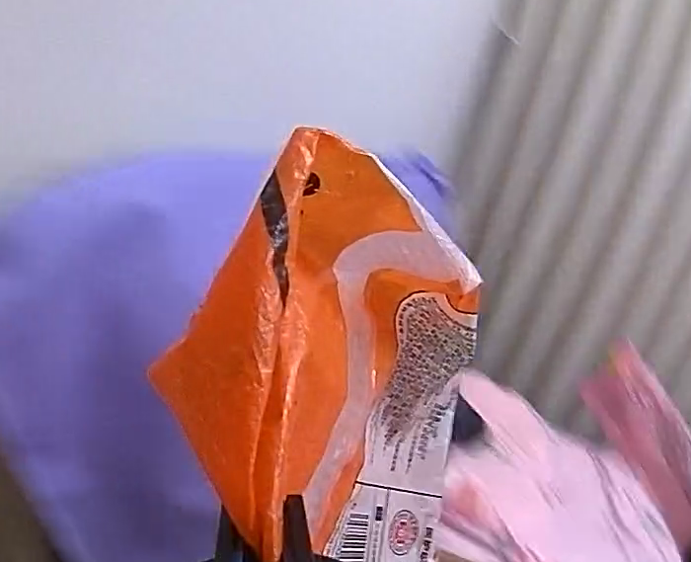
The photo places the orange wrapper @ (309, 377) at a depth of 13.7 centimetres.
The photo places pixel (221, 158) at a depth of 43.3 centimetres.
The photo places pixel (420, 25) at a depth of 91.4 centimetres.
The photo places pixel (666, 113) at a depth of 172.2 centimetres.
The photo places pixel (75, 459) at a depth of 29.0 centimetres.
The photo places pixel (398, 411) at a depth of 15.5 centimetres.
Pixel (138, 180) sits 31.9 centimetres from the camera.
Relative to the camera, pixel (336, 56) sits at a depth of 63.0 centimetres.
